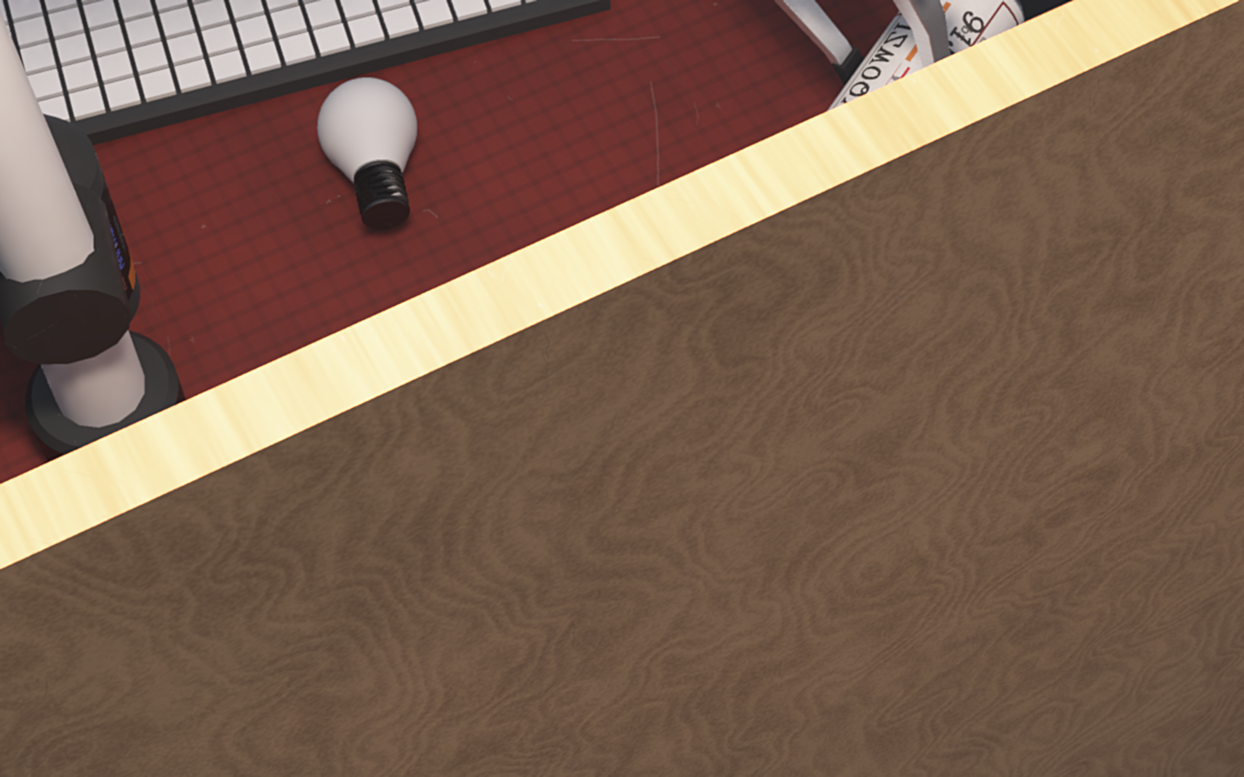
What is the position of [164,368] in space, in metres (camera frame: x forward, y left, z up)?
(1.224, 0.221, 0.010)

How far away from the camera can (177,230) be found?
4.294 ft

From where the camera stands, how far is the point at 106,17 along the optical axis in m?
1.362

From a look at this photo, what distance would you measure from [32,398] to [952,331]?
637 mm

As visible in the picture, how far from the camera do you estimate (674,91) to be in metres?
1.348

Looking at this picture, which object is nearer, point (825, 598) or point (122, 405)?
point (825, 598)

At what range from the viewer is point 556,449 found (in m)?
0.643

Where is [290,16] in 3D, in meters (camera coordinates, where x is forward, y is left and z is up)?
(1.359, 0.178, 0.200)

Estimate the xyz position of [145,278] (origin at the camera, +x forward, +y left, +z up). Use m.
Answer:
(1.294, 0.244, 0.056)

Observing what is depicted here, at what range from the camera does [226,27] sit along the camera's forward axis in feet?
4.450

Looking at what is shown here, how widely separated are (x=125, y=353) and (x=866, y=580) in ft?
1.601

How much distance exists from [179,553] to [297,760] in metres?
0.137

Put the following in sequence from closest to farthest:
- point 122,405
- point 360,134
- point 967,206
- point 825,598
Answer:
1. point 967,206
2. point 825,598
3. point 122,405
4. point 360,134

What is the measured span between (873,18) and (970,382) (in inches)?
26.28

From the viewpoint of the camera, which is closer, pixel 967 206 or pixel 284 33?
pixel 967 206

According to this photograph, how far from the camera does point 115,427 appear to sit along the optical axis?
47.54 inches

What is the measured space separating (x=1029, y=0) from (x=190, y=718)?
6.752ft

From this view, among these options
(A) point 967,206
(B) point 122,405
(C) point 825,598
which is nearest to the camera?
(A) point 967,206

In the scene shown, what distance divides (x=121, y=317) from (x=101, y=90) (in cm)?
25.6

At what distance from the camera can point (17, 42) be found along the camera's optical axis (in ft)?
4.457

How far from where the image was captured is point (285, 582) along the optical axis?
0.628 metres

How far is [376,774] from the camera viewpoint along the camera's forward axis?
744 millimetres

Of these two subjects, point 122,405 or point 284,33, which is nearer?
point 122,405
